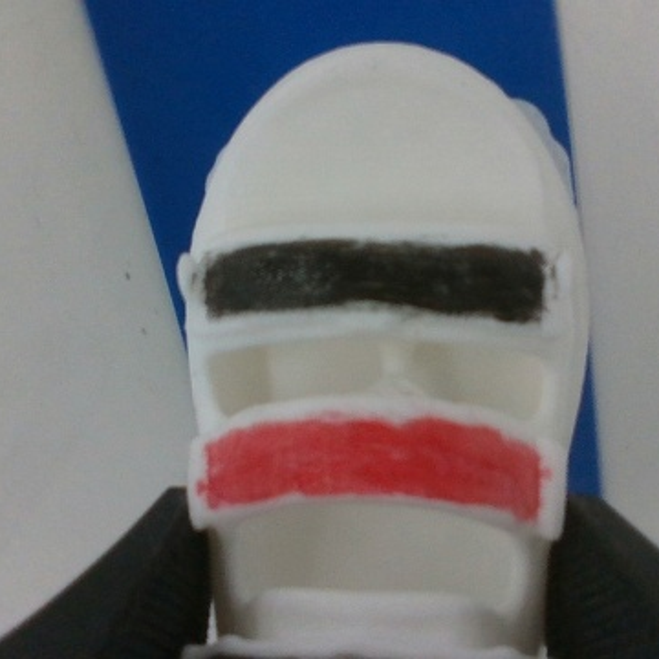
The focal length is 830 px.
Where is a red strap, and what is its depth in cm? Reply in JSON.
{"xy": [372, 465], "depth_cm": 9.0}
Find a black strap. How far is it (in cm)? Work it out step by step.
Position in the image: (374, 280)
Edges: (206, 277), (544, 283)
Size in the image = sqrt((544 - 206)^2 + (283 - 277)^2) = 338 px
True size ≈ 4.0 cm
Distance from the camera = focal length * true size / size in the image = 830 * 4.0 / 338 = 9.8 cm
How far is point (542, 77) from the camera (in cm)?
18.3
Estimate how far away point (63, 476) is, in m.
0.189
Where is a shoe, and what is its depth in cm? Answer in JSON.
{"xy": [379, 367], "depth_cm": 9.5}
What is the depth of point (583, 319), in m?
0.197
